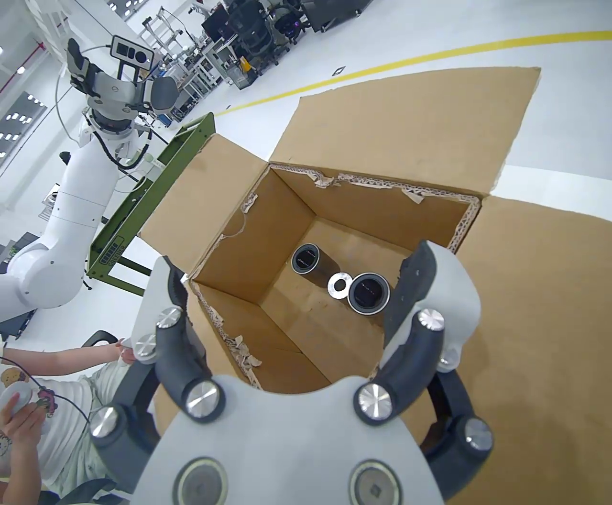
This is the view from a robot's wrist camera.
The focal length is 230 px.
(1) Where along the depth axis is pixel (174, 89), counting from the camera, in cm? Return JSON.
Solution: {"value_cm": 34.5}
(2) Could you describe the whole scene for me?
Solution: A grey and black gripper reaches over an open cardboard box that holds a few dark and silvery round parts. On the left are a white robot arm, a green metal frame and a person who is partly in view. Behind them is a bright workspace with a pale floor, a yellow floor line, chairs and equipment.
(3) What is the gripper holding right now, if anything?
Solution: Nothing, it looks empty.
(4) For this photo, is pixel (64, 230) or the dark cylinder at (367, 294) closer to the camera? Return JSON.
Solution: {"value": "dark cylinder at (367, 294)"}
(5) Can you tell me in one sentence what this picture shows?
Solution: A robot gripper is poised over an open cardboard box with two dark cylindrical objects and a small silvery ring-shaped piece inside.
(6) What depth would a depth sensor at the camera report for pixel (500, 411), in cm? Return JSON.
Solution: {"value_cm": 10.2}
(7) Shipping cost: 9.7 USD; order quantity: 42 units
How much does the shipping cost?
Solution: The shipping costs 9.7 USD.
